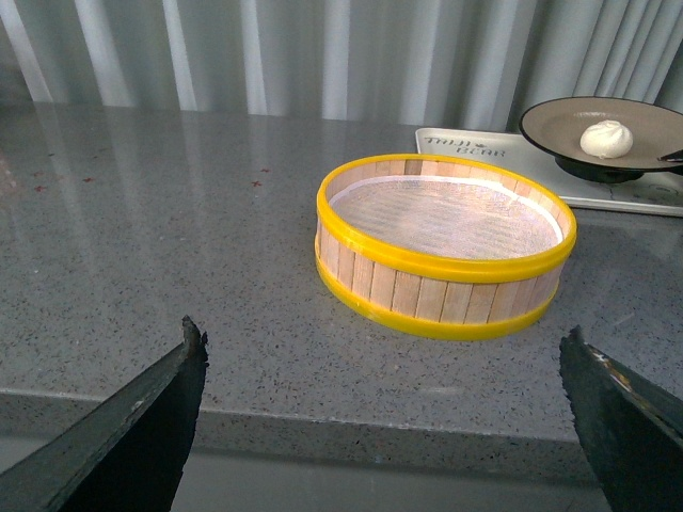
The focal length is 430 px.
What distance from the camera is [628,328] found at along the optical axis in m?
0.334

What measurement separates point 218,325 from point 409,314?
14.0cm

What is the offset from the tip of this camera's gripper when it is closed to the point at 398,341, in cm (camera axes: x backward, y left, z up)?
(-20.5, -3.3, -3.6)

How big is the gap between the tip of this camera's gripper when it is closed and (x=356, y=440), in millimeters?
174

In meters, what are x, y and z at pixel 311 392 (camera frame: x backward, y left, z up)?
(-0.266, 0.019, -0.081)

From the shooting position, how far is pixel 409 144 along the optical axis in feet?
2.346

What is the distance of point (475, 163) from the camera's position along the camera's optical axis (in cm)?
44.7

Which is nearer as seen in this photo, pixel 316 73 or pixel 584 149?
pixel 584 149

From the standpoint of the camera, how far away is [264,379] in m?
0.273

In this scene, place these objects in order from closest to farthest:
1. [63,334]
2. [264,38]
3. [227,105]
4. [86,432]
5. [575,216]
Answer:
[86,432] < [63,334] < [575,216] < [264,38] < [227,105]

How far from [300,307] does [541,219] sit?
234 mm

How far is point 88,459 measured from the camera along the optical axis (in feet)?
0.202

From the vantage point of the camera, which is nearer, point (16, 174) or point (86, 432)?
point (86, 432)

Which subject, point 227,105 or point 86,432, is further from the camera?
point 227,105

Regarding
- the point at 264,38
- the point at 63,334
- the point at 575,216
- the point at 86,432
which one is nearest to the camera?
the point at 86,432

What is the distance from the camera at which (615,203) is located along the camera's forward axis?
523 mm

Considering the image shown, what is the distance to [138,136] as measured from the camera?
0.686 metres

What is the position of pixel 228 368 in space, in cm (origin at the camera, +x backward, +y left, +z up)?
(-27.9, 7.3, -6.9)

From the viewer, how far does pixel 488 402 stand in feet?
0.867

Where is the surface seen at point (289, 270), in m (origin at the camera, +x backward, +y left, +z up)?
(-0.377, 0.045, -0.007)

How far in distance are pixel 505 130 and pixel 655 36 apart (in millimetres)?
262

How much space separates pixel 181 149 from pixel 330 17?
33.9 cm

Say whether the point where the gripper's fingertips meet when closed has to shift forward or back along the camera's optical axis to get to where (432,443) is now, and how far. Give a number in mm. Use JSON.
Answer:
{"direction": "forward", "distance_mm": 149}

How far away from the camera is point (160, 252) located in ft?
1.291

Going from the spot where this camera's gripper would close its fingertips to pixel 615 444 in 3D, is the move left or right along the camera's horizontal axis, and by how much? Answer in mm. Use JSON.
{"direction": "right", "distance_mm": 44}

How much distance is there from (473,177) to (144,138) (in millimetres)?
519

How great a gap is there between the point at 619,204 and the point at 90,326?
58.1 centimetres
